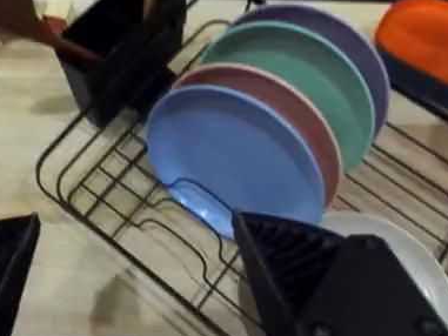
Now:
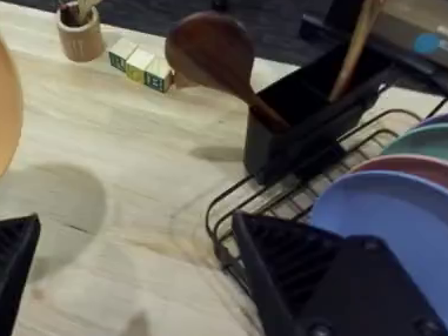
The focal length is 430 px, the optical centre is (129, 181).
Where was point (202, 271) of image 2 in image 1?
[63, 228]
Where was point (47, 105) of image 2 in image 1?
out of view
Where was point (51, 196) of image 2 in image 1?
out of view
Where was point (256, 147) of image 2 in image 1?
[77, 89]
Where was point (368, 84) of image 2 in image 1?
out of view
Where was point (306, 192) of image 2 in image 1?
[150, 122]
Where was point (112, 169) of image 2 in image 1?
out of view
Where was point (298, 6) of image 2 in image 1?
out of view
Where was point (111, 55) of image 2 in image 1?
out of view
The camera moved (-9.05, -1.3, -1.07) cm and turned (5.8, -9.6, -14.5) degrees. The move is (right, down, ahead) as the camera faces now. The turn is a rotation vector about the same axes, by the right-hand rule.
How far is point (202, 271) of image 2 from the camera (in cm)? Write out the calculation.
In image 1: (63, 228)
Lens distortion: small
Corrected for the turn = (63, 228) rotated by (-5.8, 9.6, 14.5) degrees = (119, 262)
Parallax in x = 119 - 202 = -83 px
Pixels from centre = 119 - 129 = -10 px
Depth = (focal length · move right - pixels from centre · move ahead) / parallax = (430 · (-9.05) - (-10) · (-1.07)) / (-83) = (-3891.5 - 10.7) / (-83) = -3902.2 / (-83) = 47.0 cm
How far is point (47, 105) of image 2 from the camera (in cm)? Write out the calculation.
In image 1: out of view, so can't triangulate
Depth ≈ 59.1 cm
